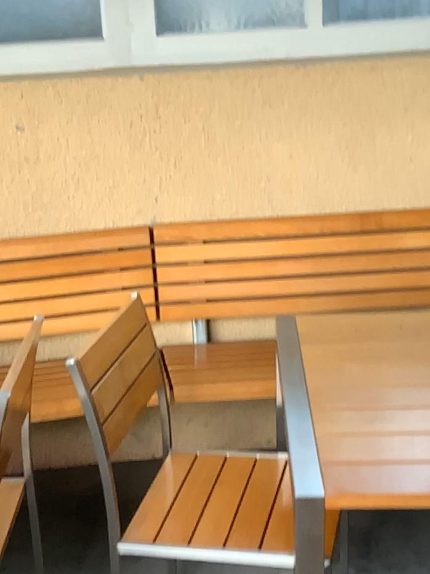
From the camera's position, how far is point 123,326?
226cm

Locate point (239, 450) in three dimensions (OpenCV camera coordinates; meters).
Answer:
(0.07, 0.52, 3.06)

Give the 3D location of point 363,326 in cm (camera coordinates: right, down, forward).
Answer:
(35, 9, 234)

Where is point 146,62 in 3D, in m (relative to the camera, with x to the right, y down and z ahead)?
(-0.21, -0.67, 2.99)

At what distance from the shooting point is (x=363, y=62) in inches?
119

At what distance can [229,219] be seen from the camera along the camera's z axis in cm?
310

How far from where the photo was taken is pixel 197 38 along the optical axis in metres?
3.10

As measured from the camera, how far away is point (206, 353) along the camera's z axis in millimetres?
2805

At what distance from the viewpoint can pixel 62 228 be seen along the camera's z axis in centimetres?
302

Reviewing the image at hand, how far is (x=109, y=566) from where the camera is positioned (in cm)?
270

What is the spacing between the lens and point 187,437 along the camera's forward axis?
315cm

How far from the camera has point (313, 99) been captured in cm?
303
